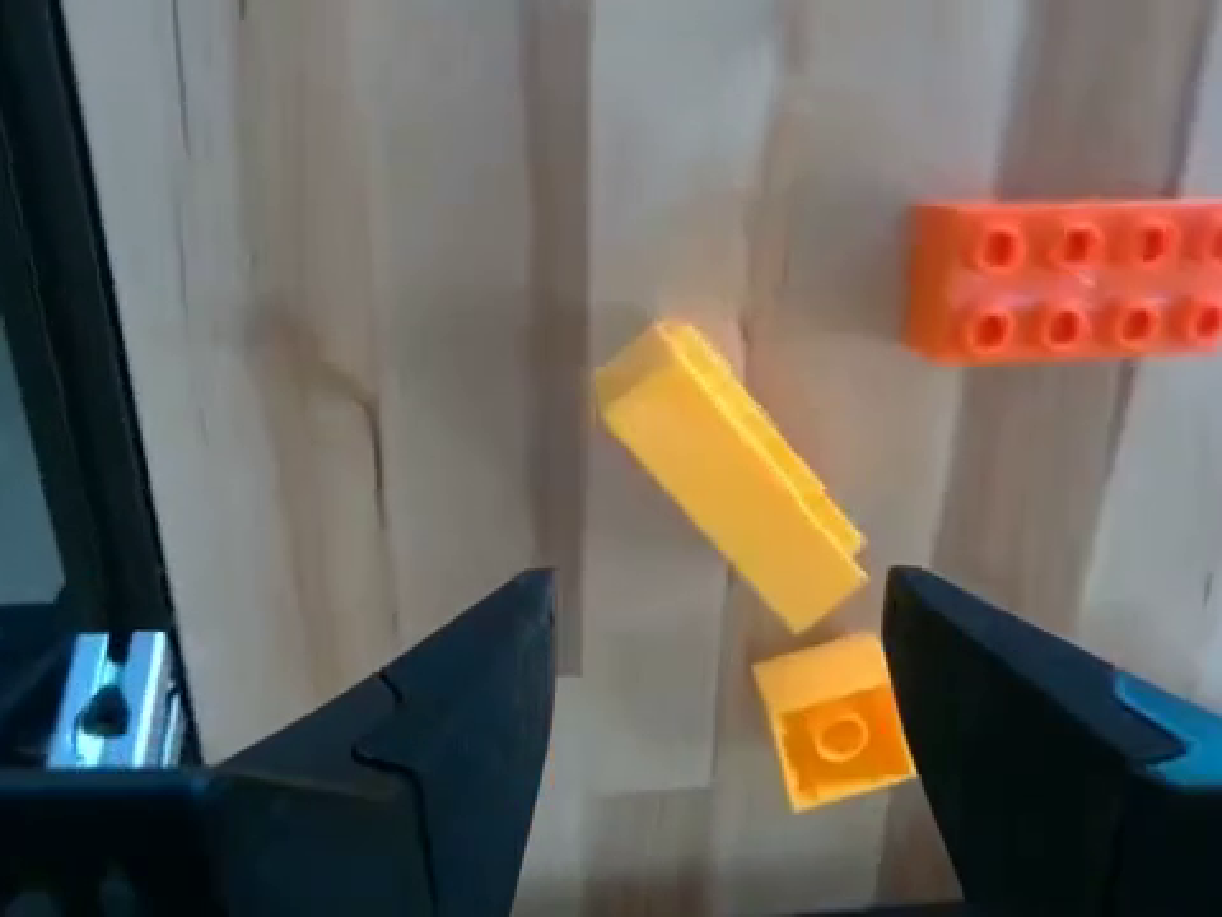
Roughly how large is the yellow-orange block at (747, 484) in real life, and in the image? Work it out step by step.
Actual size ≈ 7.0 cm
Edge pixels: (626, 349), (845, 594)
Size in pixels = sqrt((845 - 626)^2 + (594 - 349)^2) = 329 px
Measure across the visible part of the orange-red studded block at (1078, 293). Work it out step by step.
Actual size ≈ 3.1 cm
Edge pixels: (1077, 203), (1079, 359)
Size in pixels = sqrt((1079 - 1077)^2 + (359 - 203)^2) = 156 px
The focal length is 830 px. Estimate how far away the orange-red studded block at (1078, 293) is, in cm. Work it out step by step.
Distance = focal length * actual size / size in pixels = 830 * 3.1 / 156 = 16.5 cm
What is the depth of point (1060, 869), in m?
0.069
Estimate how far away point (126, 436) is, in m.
0.176
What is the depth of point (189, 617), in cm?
19.3
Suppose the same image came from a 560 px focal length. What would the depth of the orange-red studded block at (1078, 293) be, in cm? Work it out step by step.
Distance = focal length * actual size / size in pixels = 560 * 3.1 / 156 = 11.1 cm
